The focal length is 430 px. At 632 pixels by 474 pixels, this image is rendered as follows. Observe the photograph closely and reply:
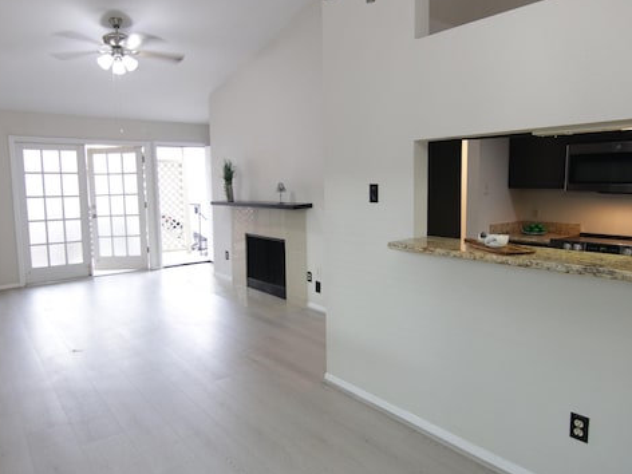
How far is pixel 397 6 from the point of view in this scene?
7.65 ft

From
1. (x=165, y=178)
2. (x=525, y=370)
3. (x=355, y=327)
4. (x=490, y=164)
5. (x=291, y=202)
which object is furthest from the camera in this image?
(x=165, y=178)

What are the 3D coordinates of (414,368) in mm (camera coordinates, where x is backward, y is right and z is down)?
(-2471, 534, 727)

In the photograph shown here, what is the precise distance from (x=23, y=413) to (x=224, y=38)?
3908 mm

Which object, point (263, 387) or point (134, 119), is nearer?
point (263, 387)

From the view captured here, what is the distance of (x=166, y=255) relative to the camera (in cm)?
836

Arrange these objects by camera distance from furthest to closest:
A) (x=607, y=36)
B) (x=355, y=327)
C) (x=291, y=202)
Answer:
(x=291, y=202), (x=355, y=327), (x=607, y=36)

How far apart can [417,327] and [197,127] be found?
19.5 ft

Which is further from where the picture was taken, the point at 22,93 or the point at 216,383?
the point at 22,93

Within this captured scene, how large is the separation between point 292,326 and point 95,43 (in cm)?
333

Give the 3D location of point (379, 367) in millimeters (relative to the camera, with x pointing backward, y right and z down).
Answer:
(-2658, 371, 780)

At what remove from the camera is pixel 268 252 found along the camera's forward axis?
532 centimetres

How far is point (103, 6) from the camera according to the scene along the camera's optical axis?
11.5 feet

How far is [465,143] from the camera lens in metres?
2.64

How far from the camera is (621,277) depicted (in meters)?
1.61

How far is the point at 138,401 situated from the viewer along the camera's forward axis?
8.86ft

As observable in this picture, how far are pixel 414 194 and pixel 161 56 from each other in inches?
107

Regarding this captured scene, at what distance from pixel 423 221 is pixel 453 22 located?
72.8 inches

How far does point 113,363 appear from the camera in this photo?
3.26m

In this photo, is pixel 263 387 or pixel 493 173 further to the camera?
pixel 493 173

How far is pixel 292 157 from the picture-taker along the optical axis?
4805 millimetres

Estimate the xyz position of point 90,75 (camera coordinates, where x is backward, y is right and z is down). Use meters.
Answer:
(-4.97, -2.72, -1.94)

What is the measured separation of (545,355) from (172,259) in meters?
6.99
